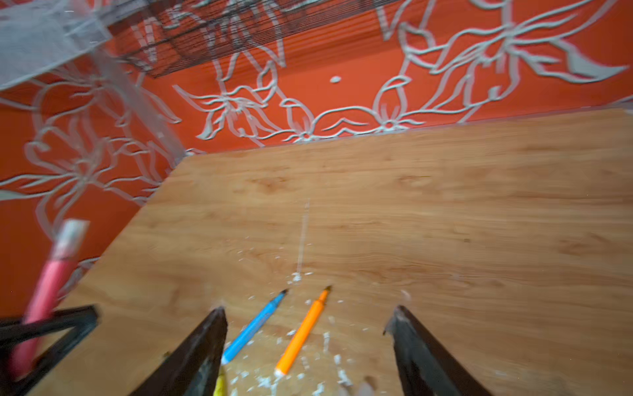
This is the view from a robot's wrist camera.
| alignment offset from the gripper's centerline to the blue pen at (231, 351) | Left 10.9 cm, down 24.9 cm. |
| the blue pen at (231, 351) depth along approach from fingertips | 12.8 cm. |
